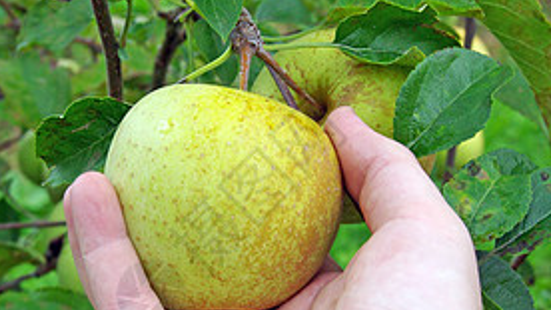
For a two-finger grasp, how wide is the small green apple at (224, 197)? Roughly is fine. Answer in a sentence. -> I'd estimate 7 centimetres.
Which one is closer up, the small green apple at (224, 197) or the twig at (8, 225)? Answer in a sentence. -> The small green apple is nearer.
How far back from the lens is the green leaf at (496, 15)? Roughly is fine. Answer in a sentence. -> It's about 39 centimetres away.
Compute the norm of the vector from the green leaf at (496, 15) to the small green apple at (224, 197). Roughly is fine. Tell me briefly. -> Straight line: 11 centimetres.
